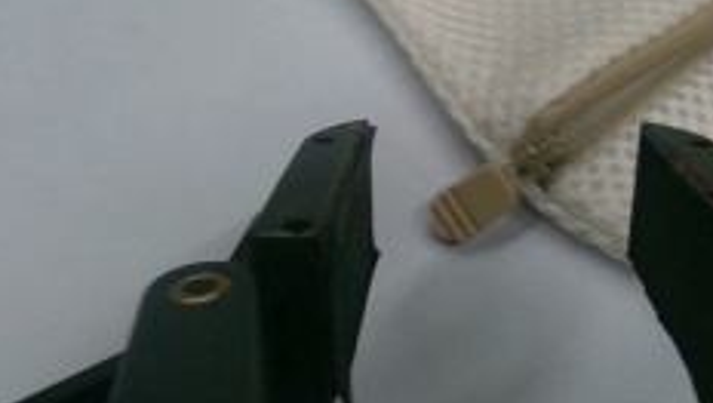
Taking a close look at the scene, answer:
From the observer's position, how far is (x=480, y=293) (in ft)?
0.452

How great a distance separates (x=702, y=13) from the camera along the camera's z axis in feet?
0.496

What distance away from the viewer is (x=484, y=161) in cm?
14.8

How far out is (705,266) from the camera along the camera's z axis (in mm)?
76

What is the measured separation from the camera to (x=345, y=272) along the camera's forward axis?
81 mm

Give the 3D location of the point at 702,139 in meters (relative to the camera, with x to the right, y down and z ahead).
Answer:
(0.049, -0.008, 0.088)

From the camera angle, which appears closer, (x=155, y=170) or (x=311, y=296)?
(x=311, y=296)

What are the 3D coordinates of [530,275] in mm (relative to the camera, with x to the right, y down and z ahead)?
(37, 16, 140)

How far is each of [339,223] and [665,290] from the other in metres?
0.045

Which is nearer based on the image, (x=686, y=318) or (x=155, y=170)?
(x=686, y=318)

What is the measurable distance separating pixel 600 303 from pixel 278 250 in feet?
0.275

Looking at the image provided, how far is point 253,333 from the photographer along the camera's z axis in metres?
0.064

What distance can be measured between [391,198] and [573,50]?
5.5cm

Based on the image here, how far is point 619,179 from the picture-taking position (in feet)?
0.458

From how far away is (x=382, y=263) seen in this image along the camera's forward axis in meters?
0.142

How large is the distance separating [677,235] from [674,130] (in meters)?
0.018

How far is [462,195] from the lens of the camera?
140 mm

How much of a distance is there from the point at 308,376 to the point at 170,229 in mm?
71

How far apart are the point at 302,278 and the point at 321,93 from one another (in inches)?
3.37

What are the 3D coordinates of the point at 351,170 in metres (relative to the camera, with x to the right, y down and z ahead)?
(0.000, -0.004, 0.087)

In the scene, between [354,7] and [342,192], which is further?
[354,7]
